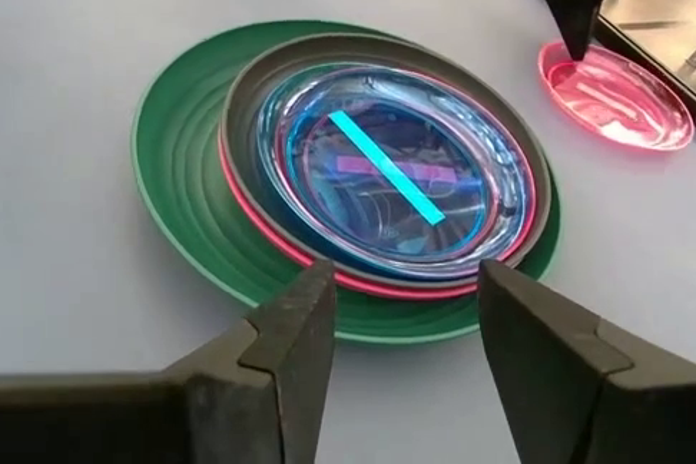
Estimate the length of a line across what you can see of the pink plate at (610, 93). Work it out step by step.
True span ~ 16.3 cm
Edges: (539, 60), (692, 136)
Apparent span = sqrt((692 - 539)**2 + (136 - 60)**2) = 171 px
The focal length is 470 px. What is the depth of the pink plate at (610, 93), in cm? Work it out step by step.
Depth = focal length * true span / apparent span = 470 * 16.3 / 171 = 44.8 cm
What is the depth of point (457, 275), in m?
0.239
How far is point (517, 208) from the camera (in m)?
0.280
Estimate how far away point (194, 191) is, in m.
0.250
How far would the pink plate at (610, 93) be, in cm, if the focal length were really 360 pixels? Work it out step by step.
Depth = focal length * true span / apparent span = 360 * 16.3 / 171 = 34.3 cm
